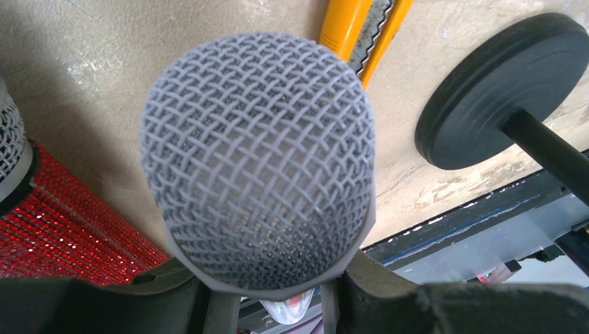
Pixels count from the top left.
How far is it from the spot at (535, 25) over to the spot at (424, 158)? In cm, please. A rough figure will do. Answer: Approx. 10 centimeters.
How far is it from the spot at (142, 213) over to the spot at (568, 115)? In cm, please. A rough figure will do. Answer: Approx. 34 centimeters.
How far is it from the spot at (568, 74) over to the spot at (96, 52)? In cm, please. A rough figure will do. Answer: Approx. 24 centimeters.
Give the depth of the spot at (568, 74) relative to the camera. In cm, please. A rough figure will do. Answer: Approx. 17 centimeters.
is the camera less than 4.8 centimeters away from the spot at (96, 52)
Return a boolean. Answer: False
